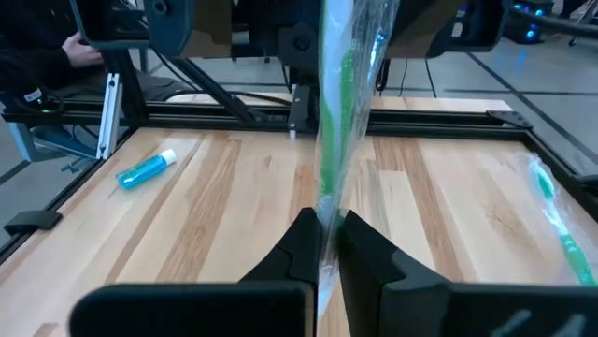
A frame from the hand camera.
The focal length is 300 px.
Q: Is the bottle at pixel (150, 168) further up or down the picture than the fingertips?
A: up
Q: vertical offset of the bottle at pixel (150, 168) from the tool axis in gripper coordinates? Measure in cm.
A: 10.6 down
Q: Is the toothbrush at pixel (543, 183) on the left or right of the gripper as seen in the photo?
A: right
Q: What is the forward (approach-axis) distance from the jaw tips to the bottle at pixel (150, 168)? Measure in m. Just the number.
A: 0.340
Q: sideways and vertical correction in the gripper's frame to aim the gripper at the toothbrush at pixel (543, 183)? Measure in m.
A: 0.177 to the right and 0.036 down
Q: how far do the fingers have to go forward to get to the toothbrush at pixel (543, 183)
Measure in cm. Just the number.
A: 11.7
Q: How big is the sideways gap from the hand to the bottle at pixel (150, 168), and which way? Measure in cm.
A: 24.0 to the left
